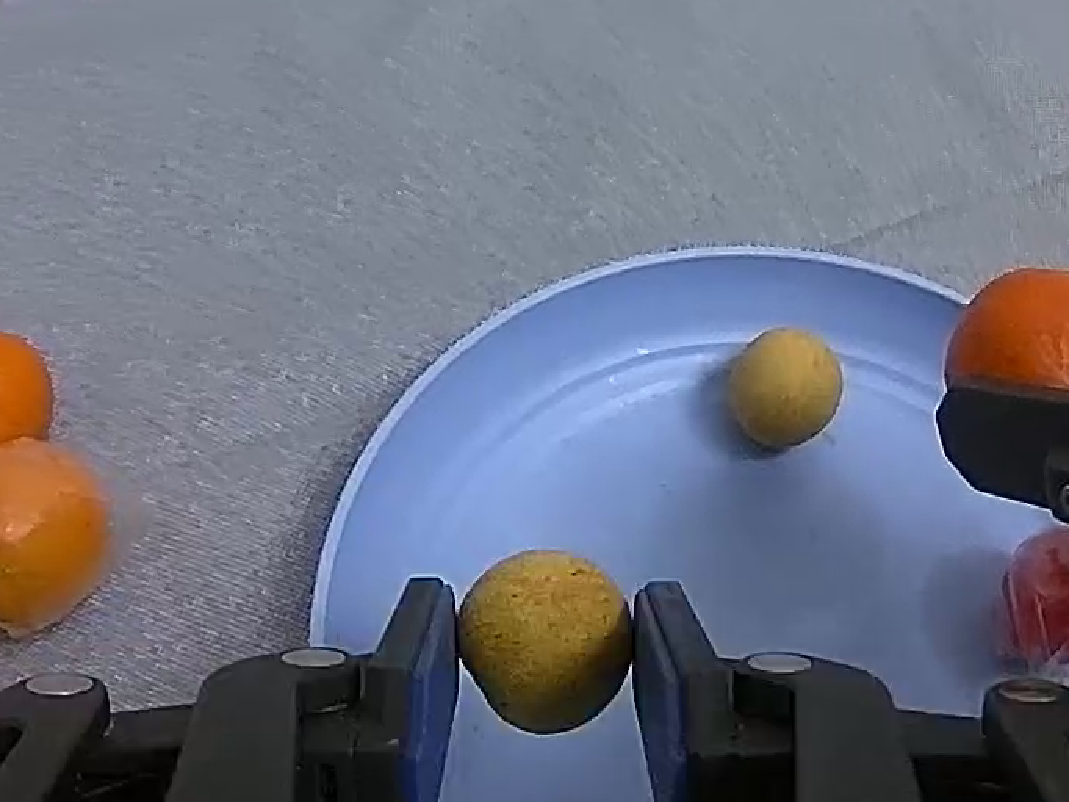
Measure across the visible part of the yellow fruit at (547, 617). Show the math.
Real size: about 2.5 cm
Edges: (547, 550), (547, 733)
Apparent size = 733 - 550 = 183 px
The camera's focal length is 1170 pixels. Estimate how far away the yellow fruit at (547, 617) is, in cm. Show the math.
Distance = focal length * real size / apparent size = 1170 * 2.5 / 183 = 16.0 cm
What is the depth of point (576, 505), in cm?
25.6
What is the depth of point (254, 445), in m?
0.26
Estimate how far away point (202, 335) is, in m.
0.28
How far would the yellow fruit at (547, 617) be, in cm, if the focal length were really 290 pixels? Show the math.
Distance = focal length * real size / apparent size = 290 * 2.5 / 183 = 4.0 cm
